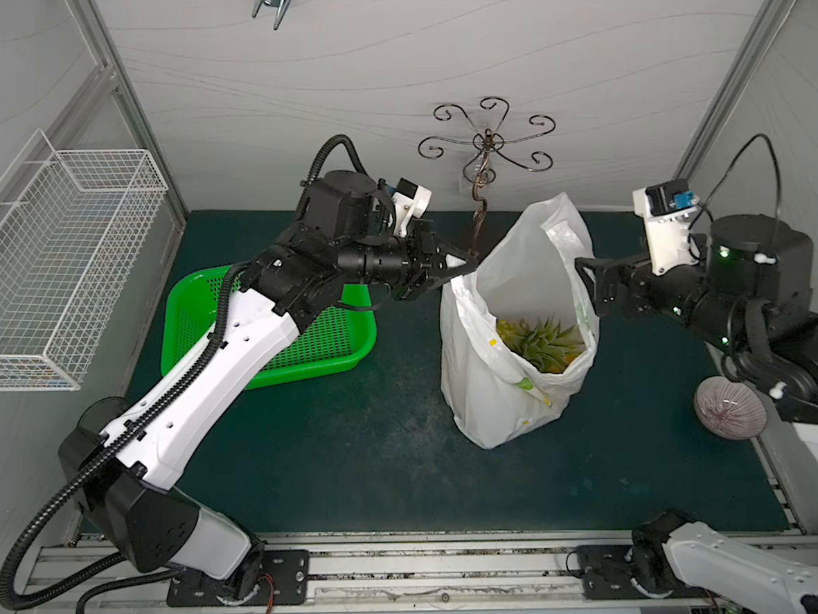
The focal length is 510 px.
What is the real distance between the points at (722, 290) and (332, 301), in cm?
36.2
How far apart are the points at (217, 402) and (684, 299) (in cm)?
45.1
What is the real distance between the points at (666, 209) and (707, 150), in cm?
74.7
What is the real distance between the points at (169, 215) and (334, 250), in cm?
86.8
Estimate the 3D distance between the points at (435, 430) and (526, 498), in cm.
18.4
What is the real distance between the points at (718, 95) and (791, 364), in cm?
81.8
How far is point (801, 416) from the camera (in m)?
0.391
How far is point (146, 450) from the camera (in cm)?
41.3
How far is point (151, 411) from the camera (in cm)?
41.8
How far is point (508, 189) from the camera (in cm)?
115.9
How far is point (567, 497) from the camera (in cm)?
83.4
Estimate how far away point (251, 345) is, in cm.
46.3
